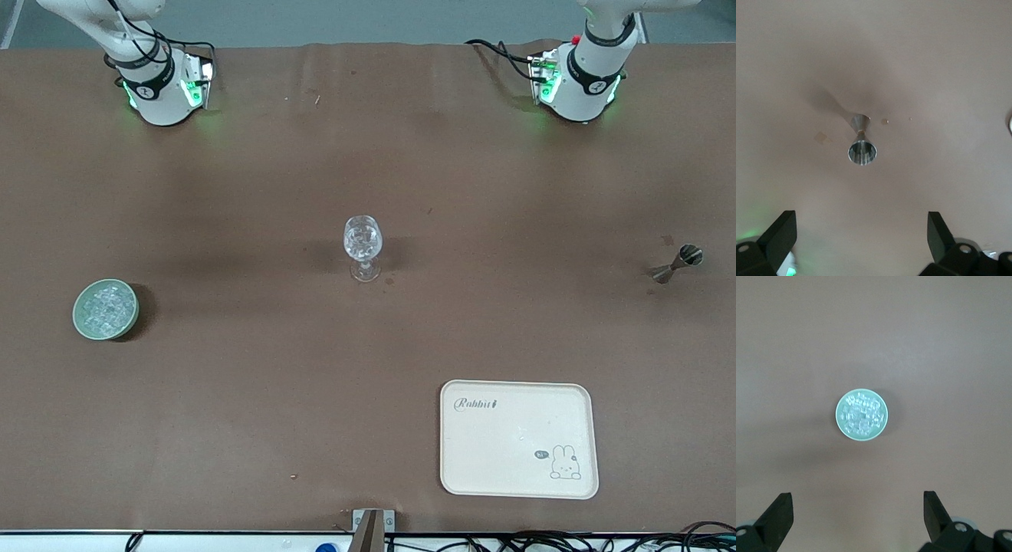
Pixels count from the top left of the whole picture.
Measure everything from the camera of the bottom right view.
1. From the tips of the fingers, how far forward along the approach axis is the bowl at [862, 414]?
17.1 inches
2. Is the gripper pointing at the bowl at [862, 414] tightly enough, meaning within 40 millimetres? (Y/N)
Y
